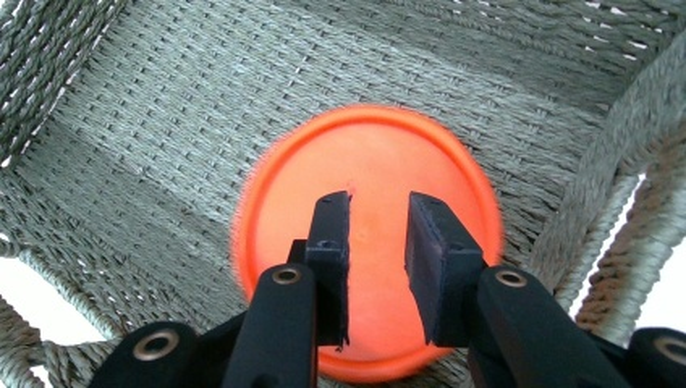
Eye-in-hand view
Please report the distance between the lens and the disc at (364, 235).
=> 19.5 centimeters
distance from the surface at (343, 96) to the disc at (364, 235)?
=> 9.9 centimeters
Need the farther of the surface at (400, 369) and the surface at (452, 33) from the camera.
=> the surface at (452, 33)
